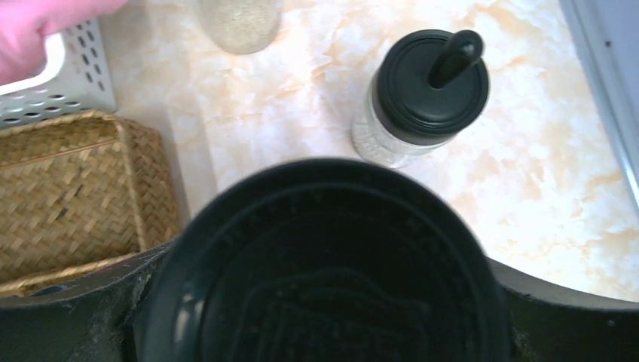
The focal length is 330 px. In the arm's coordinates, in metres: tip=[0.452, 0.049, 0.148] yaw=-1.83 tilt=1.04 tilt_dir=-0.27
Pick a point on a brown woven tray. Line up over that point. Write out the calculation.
Brown woven tray: pixel (90, 207)
Spot straight below the gripper: (311, 234)
Gap right in the image ~ -0.185 m
Gap up in the image ~ 0.022 m
Image right, in the arm's axes = (cos(yaw), sin(yaw)) = (cos(-1.83), sin(-1.83)) = (-0.256, -0.967)
Image up, in the arm's axes = (-sin(yaw), cos(yaw)) = (0.967, -0.256)
Move = gap right * image right + gap up * image up = -0.185 * (-0.256, -0.967) + 0.022 * (0.967, -0.256) = (0.069, 0.173) m
Goal = tip + move = (0.452, 0.049) + (0.069, 0.173) = (0.521, 0.222) m
Distance to move = sqrt(0.069**2 + 0.173**2) = 0.186 m
Lined up before the move (within 0.02 m)? 0.186 >= 0.02, so no
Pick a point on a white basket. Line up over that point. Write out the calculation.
White basket: pixel (69, 90)
Spot straight below the gripper: (311, 234)
Gap right in the image ~ -0.167 m
Gap up in the image ~ 0.096 m
Image right, in the arm's axes = (cos(yaw), sin(yaw)) = (cos(-1.83), sin(-1.83)) = (-0.256, -0.967)
Image up, in the arm's axes = (-sin(yaw), cos(yaw)) = (0.967, -0.256)
Move = gap right * image right + gap up * image up = -0.167 * (-0.256, -0.967) + 0.096 * (0.967, -0.256) = (0.136, 0.137) m
Goal = tip + move = (0.452, 0.049) + (0.136, 0.137) = (0.588, 0.186) m
Distance to move = sqrt(0.136**2 + 0.137**2) = 0.193 m
Lined up before the move (within 0.02 m)? 0.193 >= 0.02, so no
